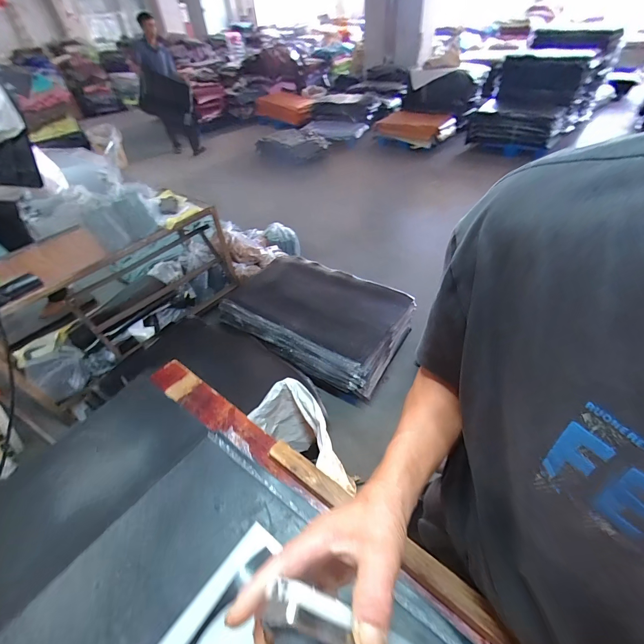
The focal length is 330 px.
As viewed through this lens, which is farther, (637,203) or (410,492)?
(410,492)

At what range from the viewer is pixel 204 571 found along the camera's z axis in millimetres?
465

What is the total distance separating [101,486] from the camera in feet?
1.938

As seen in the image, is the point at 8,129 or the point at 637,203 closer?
the point at 637,203

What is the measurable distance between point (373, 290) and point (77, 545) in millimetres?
1500

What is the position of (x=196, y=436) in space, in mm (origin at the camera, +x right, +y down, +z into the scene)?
(-243, 223, 633)

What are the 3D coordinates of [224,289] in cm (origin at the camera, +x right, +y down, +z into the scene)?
(-64.9, -21.6, 217.4)

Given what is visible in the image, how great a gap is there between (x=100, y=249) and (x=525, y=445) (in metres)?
2.007

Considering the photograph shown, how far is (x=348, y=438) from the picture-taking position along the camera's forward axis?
1.458 meters

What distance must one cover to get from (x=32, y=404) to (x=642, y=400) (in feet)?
7.082

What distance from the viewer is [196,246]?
225.2cm

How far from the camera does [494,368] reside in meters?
0.254

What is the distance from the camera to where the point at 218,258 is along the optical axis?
2145mm

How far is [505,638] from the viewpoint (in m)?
0.388

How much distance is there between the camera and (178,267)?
6.791 feet

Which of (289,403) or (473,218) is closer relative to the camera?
(473,218)

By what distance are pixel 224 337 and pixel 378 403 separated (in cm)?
93.1

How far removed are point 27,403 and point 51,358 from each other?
0.994 ft

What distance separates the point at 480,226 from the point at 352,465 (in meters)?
1.337

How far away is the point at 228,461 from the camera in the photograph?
58.5 cm

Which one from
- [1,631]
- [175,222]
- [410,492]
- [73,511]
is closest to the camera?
[410,492]

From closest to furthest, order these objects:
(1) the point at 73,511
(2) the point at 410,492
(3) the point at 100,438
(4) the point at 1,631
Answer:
(2) the point at 410,492 → (4) the point at 1,631 → (1) the point at 73,511 → (3) the point at 100,438

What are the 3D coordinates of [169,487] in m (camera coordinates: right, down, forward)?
(-0.258, 0.281, 0.552)
